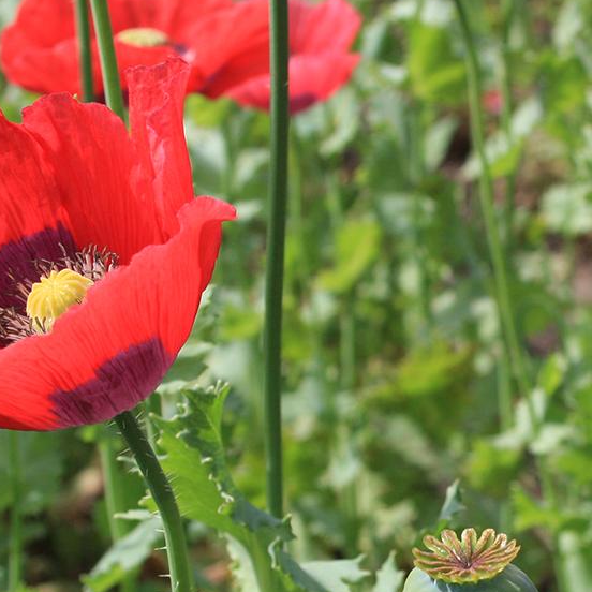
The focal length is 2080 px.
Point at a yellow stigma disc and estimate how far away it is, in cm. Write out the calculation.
Location: (55, 297)
Opposite edges: (30, 319), (82, 275)
Apparent size = sqrt((82 - 30)^2 + (319 - 275)^2) = 68 px
Real size ≈ 1.6 cm
Depth = focal length * real size / apparent size = 2080 * 1.6 / 68 = 48.9 cm
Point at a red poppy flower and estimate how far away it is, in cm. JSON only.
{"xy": [25, 260], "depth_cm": 53.8}
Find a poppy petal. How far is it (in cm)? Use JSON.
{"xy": [93, 339], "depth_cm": 46.0}
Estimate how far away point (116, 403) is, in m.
0.474
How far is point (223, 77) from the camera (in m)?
0.692
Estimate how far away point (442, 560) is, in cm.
44.1
